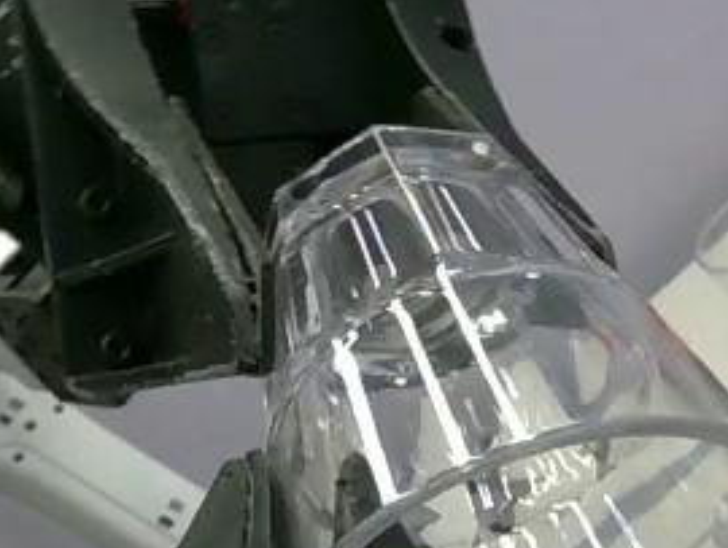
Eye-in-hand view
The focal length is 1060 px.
the point at column 497, row 22 z distance from camera	78.5 centimeters
the point at column 211, row 279 z distance from camera	18.4 centimeters
the point at column 451, row 392 z distance from camera	12.3 centimeters
the point at column 128, row 535 z distance from camera	53.6 centimeters
the point at column 597, row 508 z distance from camera	14.9 centimeters
the point at column 182, row 406 z distance from camera	81.7 centimeters
the point at column 76, row 95 camera range	19.6 centimeters
distance from the point at column 182, row 406 to the point at column 451, row 392	71.7 centimeters
